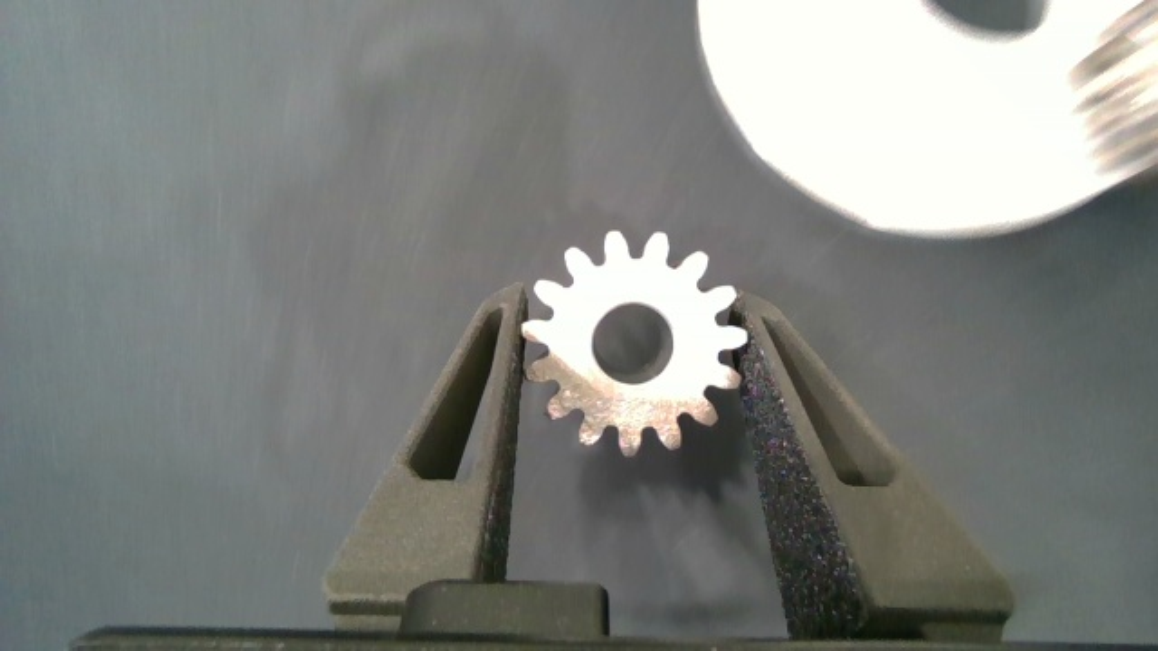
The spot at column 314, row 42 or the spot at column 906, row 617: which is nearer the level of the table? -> spot at column 314, row 42
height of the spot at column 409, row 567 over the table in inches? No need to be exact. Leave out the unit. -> 4
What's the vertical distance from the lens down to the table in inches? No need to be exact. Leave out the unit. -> 7
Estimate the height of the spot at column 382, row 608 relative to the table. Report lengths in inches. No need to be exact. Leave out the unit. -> 4
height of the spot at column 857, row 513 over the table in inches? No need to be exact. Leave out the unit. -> 4
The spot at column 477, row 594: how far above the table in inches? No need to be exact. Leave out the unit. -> 4
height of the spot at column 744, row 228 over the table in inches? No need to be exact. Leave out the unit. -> 0
